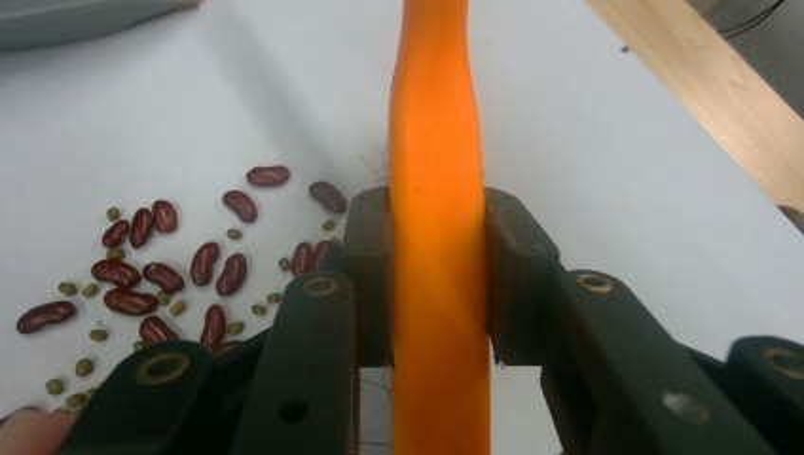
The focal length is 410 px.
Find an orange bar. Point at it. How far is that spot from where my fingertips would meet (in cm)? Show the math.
Where the fingertips would meet: pixel (433, 251), depth ≈ 11.2 cm
Orange bar: pixel (438, 399), depth ≈ 8.1 cm
Ahead = object depth − fingertip depth = 8.1 − 11.2 = -3.1 cm
Right of the fingertips ≈ -0.1 cm
Down from the fingertips ≈ 2.7 cm
Distance = √(ahead² + right² + down²) = √((-3.1)² + (-0.1)² + 2.7²) = 4.1 cm
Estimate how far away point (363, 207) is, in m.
0.09
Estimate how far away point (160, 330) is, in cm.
14.7
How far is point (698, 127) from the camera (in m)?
0.23
